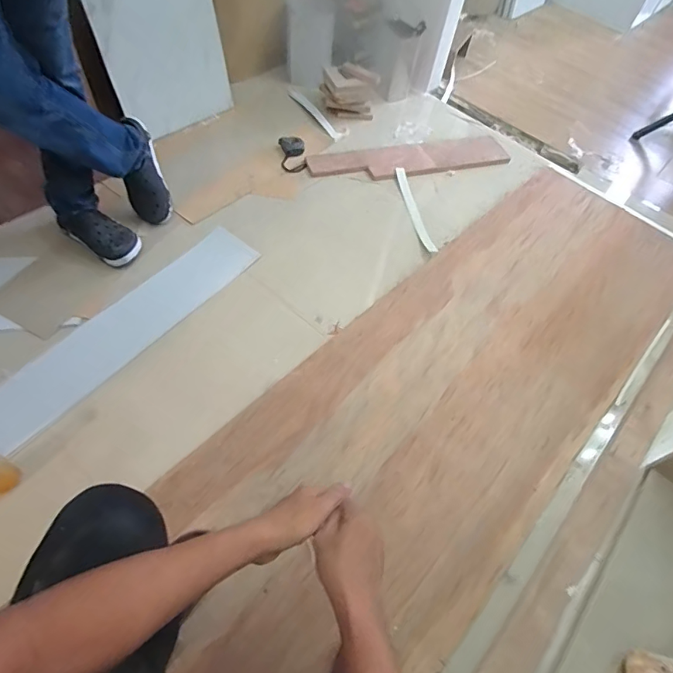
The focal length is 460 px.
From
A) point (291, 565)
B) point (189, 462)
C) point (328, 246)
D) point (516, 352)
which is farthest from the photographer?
point (328, 246)

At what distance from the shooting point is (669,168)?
2148 mm

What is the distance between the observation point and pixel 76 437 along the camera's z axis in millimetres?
954

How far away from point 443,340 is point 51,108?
0.97 meters

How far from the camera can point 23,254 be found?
1183mm

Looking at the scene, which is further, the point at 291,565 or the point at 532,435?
the point at 532,435

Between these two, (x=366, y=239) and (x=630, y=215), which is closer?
(x=366, y=239)

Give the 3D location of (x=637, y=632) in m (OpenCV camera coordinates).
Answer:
(0.535, 0.528, 0.823)

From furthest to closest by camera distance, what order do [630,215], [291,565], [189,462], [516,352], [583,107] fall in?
[583,107]
[630,215]
[516,352]
[189,462]
[291,565]

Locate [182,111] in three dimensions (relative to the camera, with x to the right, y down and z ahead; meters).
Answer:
(-0.530, -0.777, 1.595)

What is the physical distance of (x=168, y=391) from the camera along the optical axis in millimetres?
1042

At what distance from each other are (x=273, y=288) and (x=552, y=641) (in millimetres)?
971

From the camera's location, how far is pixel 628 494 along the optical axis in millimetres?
994

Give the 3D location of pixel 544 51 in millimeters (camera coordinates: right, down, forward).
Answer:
(940, -1286, 2088)

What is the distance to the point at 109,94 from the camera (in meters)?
1.34

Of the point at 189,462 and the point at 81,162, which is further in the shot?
the point at 81,162

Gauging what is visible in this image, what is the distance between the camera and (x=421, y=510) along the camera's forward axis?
93.5cm

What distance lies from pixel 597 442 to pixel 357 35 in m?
1.70

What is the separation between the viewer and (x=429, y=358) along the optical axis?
115.0cm

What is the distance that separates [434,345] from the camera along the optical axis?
1.17 meters

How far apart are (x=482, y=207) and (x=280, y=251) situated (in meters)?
0.70

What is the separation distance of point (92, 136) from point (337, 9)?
4.074 ft

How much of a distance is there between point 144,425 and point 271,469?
0.980 ft
